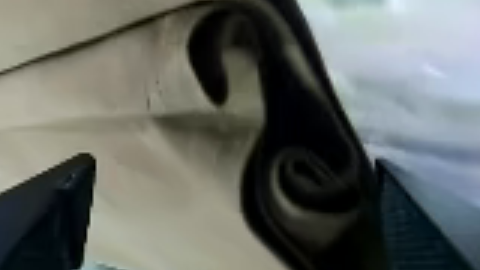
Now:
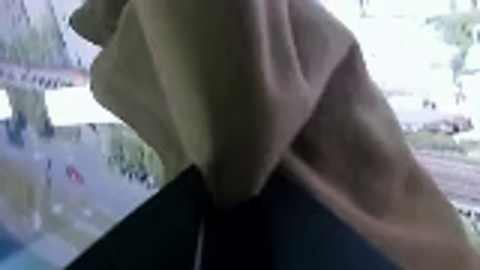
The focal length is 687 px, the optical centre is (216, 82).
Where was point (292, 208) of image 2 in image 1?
on the gripper
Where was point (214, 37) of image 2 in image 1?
out of view
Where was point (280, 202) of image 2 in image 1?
on the gripper
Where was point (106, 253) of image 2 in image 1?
on the gripper
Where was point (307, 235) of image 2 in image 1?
on the gripper
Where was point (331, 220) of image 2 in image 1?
on the gripper
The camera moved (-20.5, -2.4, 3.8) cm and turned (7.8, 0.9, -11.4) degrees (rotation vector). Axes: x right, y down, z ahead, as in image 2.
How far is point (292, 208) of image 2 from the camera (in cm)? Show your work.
In image 1: it moves with the camera, so can't triangulate
Depth by eye ≈ 13.1 cm
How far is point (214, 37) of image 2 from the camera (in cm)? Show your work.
In image 1: out of view, so can't triangulate
Depth by eye ≈ 17.9 cm
